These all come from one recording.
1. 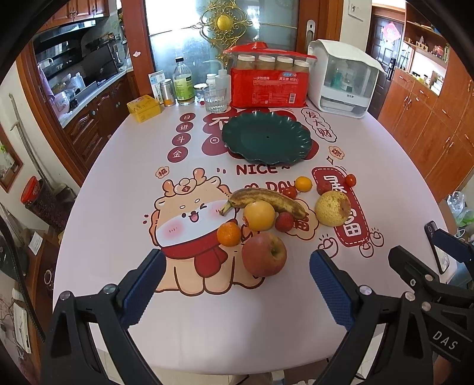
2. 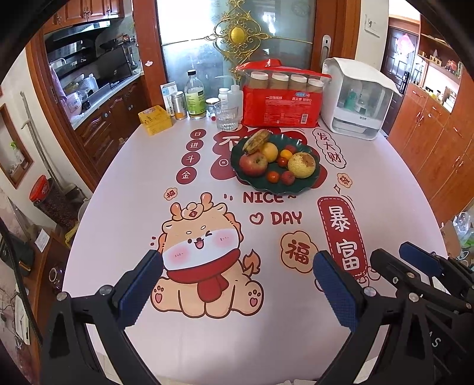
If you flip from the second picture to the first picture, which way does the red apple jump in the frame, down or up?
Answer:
Down.
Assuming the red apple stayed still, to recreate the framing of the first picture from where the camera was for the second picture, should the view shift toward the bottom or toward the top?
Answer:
Toward the top.
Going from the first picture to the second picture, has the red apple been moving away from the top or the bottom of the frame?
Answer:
The bottom.
